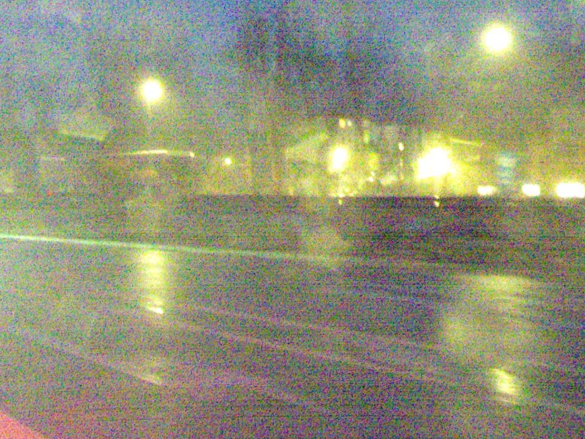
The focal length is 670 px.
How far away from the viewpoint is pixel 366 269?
1222 cm

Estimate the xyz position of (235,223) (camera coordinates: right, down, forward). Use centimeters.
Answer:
(-158, 8, 1961)

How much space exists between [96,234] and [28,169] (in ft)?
197

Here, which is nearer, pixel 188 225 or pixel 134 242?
pixel 134 242

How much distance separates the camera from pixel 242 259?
1484 cm

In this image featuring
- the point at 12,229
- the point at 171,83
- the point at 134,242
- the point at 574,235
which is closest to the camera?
the point at 574,235

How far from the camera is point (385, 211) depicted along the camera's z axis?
17.9 metres

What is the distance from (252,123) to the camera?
76.2 m

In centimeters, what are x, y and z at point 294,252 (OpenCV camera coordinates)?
(7, 67, 1421)

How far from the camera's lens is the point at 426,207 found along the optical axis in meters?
19.5

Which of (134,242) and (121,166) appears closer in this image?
(134,242)

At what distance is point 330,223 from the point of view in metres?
17.2

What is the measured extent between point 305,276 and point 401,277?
5.39 ft

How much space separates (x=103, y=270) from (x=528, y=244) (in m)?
8.01

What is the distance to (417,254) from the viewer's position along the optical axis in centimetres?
1248

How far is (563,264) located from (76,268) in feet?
29.9

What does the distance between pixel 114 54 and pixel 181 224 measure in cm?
6371

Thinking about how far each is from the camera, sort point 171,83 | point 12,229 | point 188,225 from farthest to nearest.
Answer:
point 171,83
point 12,229
point 188,225

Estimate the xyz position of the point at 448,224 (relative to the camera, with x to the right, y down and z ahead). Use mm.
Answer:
(3448, 111, 14621)

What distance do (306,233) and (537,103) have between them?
34813mm

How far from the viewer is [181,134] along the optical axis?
247ft

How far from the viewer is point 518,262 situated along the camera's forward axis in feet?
36.2

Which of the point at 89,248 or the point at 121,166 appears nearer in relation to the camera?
the point at 89,248
